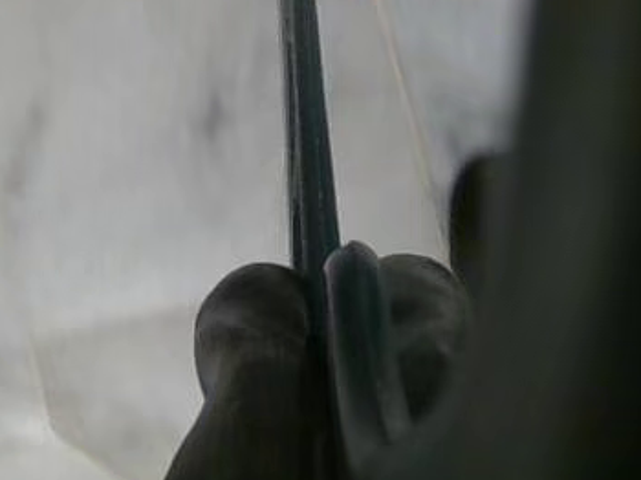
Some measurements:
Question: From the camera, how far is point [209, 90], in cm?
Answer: about 58.5 cm

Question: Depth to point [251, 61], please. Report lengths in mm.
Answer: about 579 mm

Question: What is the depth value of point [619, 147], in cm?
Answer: about 7.6 cm

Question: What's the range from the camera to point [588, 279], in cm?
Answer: about 7.6 cm

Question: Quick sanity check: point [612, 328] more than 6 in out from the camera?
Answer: no

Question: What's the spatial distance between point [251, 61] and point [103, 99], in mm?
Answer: about 125 mm

